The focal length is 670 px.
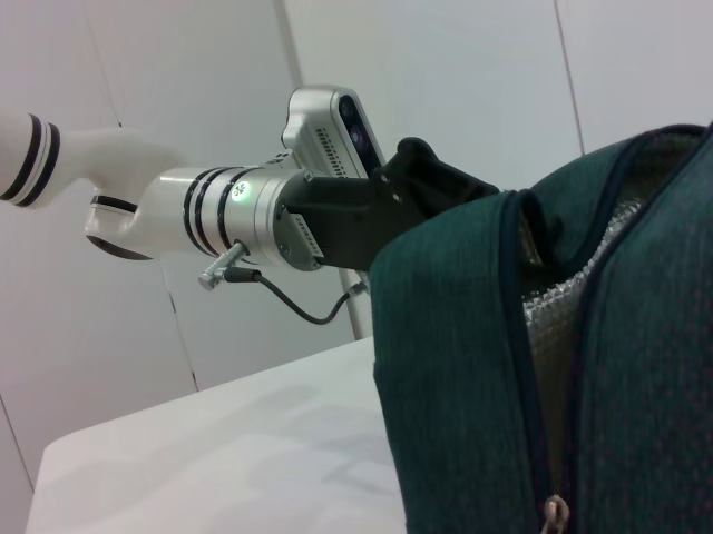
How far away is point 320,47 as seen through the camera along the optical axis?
3.845 feet

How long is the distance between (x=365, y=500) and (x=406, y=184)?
220mm

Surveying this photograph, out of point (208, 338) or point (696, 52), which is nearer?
point (696, 52)

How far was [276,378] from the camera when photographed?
699 mm

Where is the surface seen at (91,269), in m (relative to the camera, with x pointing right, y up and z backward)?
(-0.539, -0.001, -1.346)

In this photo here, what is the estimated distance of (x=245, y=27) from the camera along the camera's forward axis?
4.310 ft

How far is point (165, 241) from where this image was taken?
16.37 inches

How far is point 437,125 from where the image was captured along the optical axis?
914 mm

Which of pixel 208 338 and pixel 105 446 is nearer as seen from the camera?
pixel 105 446

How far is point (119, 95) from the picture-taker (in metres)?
1.277

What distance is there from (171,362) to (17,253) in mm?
362

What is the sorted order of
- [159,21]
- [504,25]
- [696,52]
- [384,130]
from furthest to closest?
1. [159,21]
2. [384,130]
3. [504,25]
4. [696,52]

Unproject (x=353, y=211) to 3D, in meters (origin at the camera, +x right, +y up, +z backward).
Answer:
(-0.005, 0.028, -0.327)

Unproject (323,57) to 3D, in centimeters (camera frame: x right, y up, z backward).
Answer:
(-7.0, 36.9, -117.4)

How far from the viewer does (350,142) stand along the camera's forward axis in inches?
14.44

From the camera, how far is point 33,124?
0.410m

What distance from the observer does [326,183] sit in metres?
0.347

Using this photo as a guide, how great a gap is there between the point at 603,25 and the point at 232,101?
85.5 centimetres

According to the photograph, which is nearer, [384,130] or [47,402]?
[384,130]

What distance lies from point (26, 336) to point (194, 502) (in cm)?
103.0

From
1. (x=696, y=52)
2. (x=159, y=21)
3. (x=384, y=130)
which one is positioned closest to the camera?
(x=696, y=52)

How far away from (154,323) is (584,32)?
1.034 metres

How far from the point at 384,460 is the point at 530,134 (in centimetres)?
44.1
